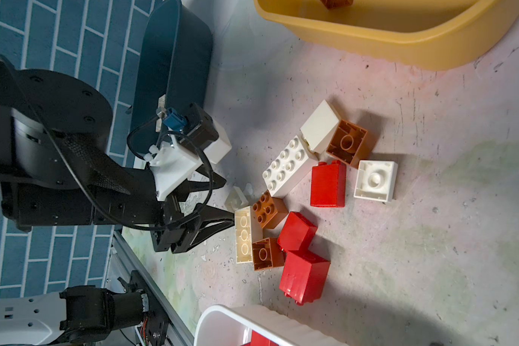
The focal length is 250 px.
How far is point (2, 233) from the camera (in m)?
0.570
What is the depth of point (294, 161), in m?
0.282
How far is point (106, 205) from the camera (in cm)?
23.6
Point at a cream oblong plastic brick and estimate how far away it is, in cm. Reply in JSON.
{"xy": [288, 169], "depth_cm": 28.5}
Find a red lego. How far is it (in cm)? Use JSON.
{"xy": [306, 267], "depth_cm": 24.0}
